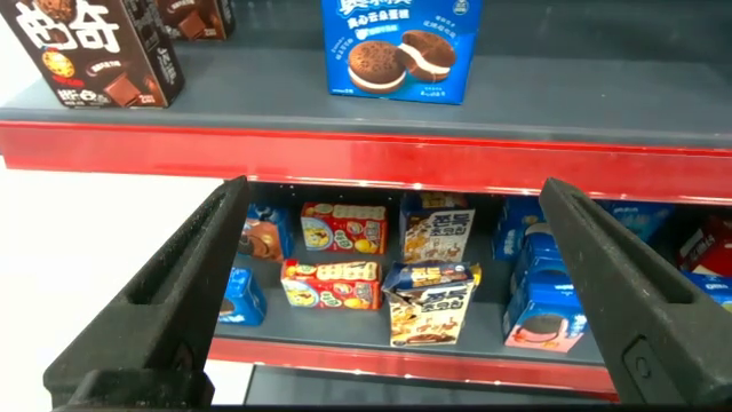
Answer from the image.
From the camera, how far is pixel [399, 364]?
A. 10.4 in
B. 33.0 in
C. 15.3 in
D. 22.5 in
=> D
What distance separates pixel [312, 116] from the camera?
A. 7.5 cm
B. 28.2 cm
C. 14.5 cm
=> B
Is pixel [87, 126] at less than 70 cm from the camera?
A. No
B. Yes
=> B
